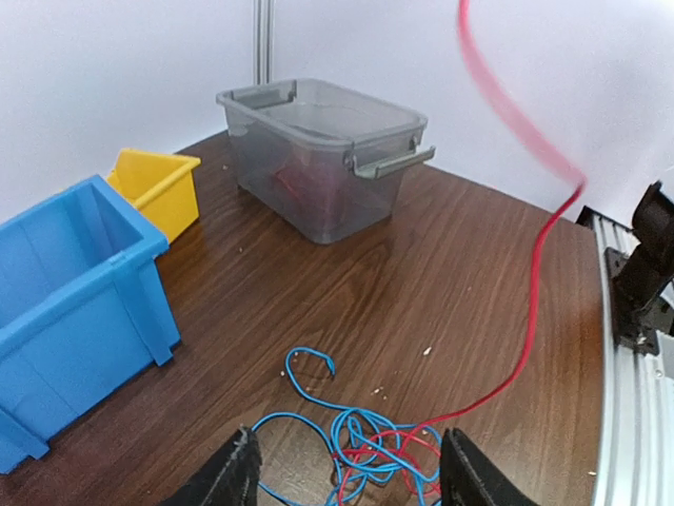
Would a small pan to the left move the blue plastic bin at x=87, y=318 closer to the edge of the picture?
Answer:
no
Does the smaller yellow bin at x=160, y=199 appear somewhere other than left of the photo's centre?
Answer:
no
